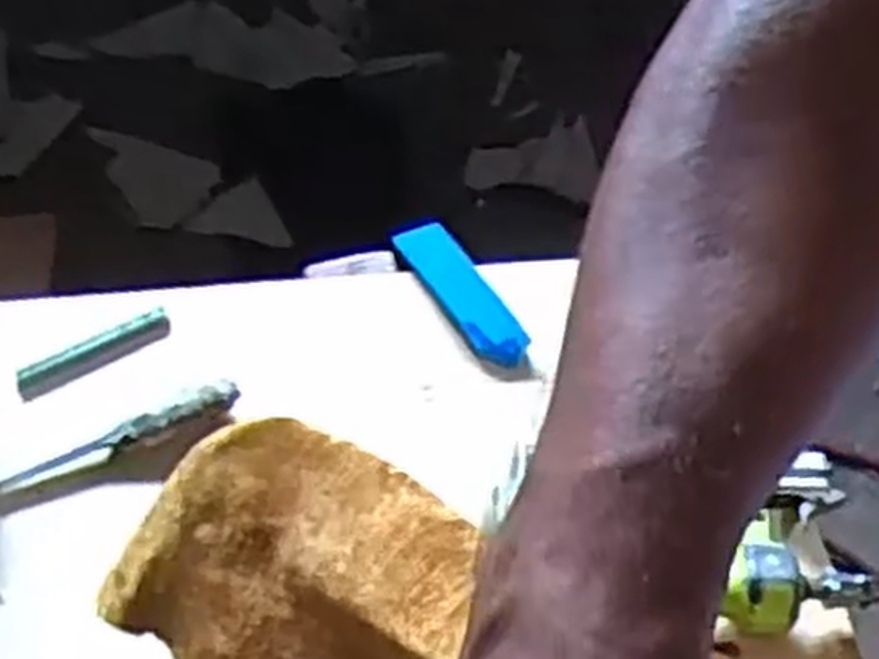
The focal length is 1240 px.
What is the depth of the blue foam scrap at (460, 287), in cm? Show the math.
Endpoints: (412, 227), (519, 368)
Real span ≈ 13.2 cm
Span in pixels = √((519 - 412)² + (368 - 227)²) = 177 px
Distance from the camera = focal length · real span / span in pixels = 1240 · 13.2 / 177 = 92.5 cm
